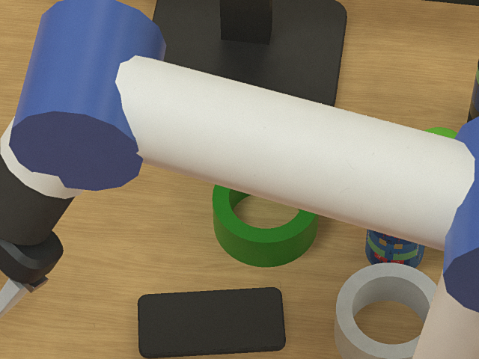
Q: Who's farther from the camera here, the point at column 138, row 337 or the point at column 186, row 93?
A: the point at column 138, row 337
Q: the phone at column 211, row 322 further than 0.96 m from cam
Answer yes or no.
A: yes
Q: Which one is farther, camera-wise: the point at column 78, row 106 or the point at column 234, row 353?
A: the point at column 234, row 353
